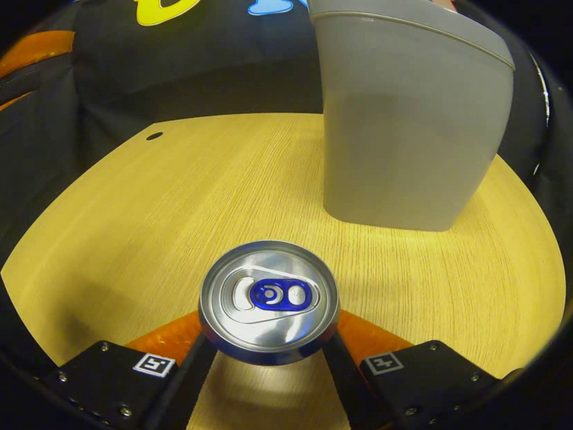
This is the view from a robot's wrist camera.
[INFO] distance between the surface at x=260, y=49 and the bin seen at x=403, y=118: 50.8 cm.
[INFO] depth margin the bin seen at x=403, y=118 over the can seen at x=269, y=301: 3.6 cm.
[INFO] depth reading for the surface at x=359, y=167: 17.5 cm.
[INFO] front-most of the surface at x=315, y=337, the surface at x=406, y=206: The surface at x=315, y=337.
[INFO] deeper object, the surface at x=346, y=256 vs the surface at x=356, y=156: The surface at x=346, y=256.
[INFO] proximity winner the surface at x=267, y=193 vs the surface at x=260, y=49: The surface at x=267, y=193.
